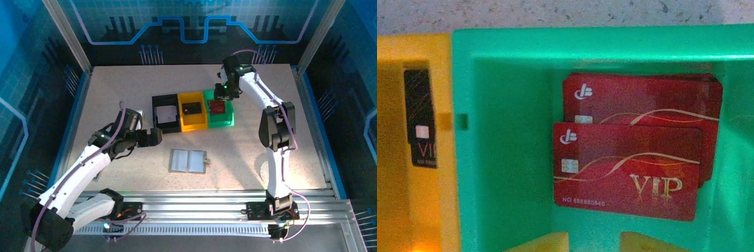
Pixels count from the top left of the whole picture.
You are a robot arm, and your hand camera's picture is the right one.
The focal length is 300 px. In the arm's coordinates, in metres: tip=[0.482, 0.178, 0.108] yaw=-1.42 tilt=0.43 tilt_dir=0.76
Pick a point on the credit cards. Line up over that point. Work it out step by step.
Credit cards: at (630, 175)
Going straight down, the gripper lands at: (629, 181)
Error right in the image ≈ 0.001 m
Error up in the image ≈ 0.004 m
Image right, in the arm's axes = (cos(yaw), sin(yaw)) = (cos(-1.42), sin(-1.42)) = (0.150, -0.989)
Image up, in the arm's axes = (-sin(yaw), cos(yaw)) = (0.989, 0.150)
Move = error right × image right + error up × image up = 0.001 × (0.150, -0.989) + 0.004 × (0.989, 0.150) = (0.004, 0.000) m
Goal = tip + move = (0.482, 0.178) + (0.004, 0.000) = (0.486, 0.178) m
Distance to move = √(0.004² + 0.000²) = 0.004 m
Lined up before moving (within 0.02 m)? 0.004 < 0.02, so yes
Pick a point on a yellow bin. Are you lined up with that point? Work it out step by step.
Yellow bin: at (393, 59)
Going straight down, the gripper lands at: (629, 181)
Error right in the image ≈ -0.088 m
Error up in the image ≈ 0.065 m
Image right, in the arm's axes = (cos(yaw), sin(yaw)) = (cos(-1.42), sin(-1.42)) = (0.150, -0.989)
Image up, in the arm's axes = (-sin(yaw), cos(yaw)) = (0.989, 0.150)
Move = error right × image right + error up × image up = -0.088 × (0.150, -0.989) + 0.065 × (0.989, 0.150) = (0.051, 0.097) m
Goal = tip + move = (0.482, 0.178) + (0.051, 0.097) = (0.533, 0.275) m
Distance to move = √(0.051² + 0.097²) = 0.110 m
Lined up (within 0.02 m)? 0.110 ≥ 0.02, so no
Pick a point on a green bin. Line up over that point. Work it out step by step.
Green bin: at (611, 40)
Going straight down, the gripper lands at: (629, 181)
Error right in the image ≈ 0.004 m
Error up in the image ≈ 0.065 m
Image right, in the arm's axes = (cos(yaw), sin(yaw)) = (cos(-1.42), sin(-1.42)) = (0.150, -0.989)
Image up, in the arm's axes = (-sin(yaw), cos(yaw)) = (0.989, 0.150)
Move = error right × image right + error up × image up = 0.004 × (0.150, -0.989) + 0.065 × (0.989, 0.150) = (0.065, 0.006) m
Goal = tip + move = (0.482, 0.178) + (0.065, 0.006) = (0.547, 0.184) m
Distance to move = √(0.065² + 0.006²) = 0.065 m
Lined up before moving (within 0.02 m)? 0.065 ≥ 0.02, so no
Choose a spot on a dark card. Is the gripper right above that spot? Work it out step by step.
Dark card: at (420, 119)
Going straight down, the gripper lands at: (629, 181)
Error right in the image ≈ -0.149 m
Error up in the image ≈ 0.037 m
Image right, in the arm's axes = (cos(yaw), sin(yaw)) = (cos(-1.42), sin(-1.42)) = (0.150, -0.989)
Image up, in the arm's axes = (-sin(yaw), cos(yaw)) = (0.989, 0.150)
Move = error right × image right + error up × image up = -0.149 × (0.150, -0.989) + 0.037 × (0.989, 0.150) = (0.014, 0.153) m
Goal = tip + move = (0.482, 0.178) + (0.014, 0.153) = (0.496, 0.331) m
Distance to move = √(0.014² + 0.153²) = 0.154 m
Lined up (within 0.02 m)? 0.154 ≥ 0.02, so no
